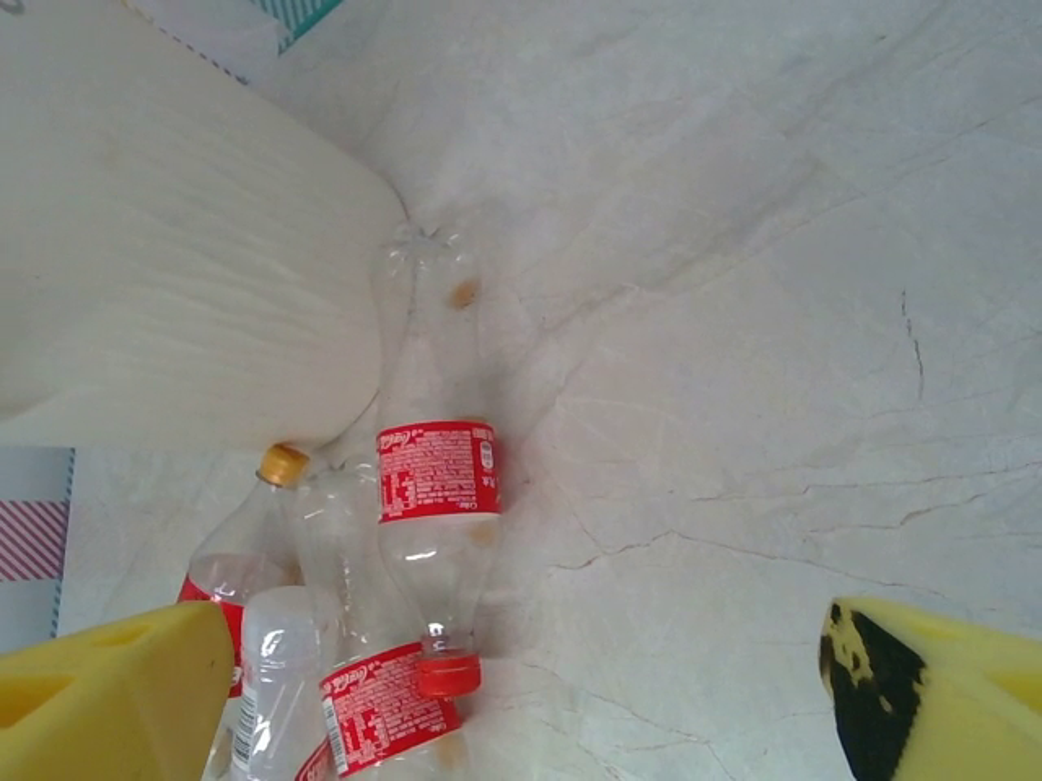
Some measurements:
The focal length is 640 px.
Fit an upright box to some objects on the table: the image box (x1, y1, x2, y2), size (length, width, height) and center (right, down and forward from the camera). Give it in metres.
1. clear plastic bottle: [373, 229, 500, 696]; [0.267, 0.095, 0.061]; [-0.058, 0.022, 0.351] m

